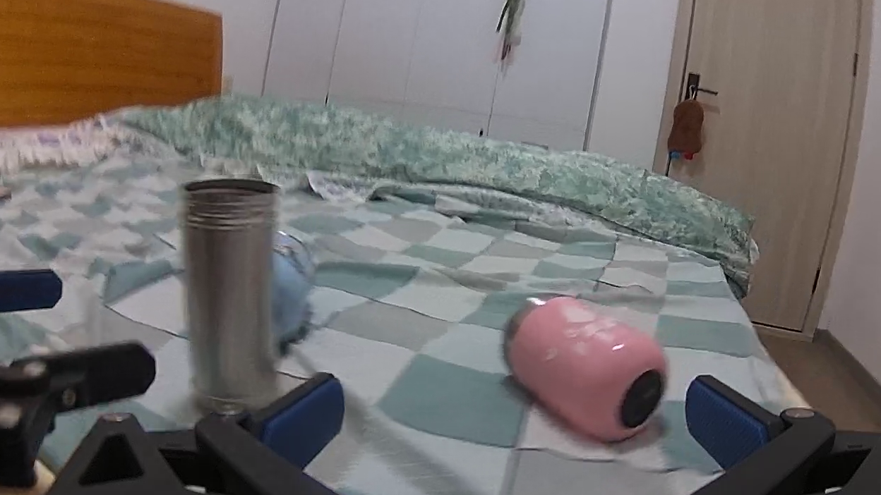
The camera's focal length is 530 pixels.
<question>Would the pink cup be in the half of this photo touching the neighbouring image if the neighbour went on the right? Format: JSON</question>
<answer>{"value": "yes"}</answer>
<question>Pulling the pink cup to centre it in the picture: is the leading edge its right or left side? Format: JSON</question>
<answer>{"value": "left"}</answer>
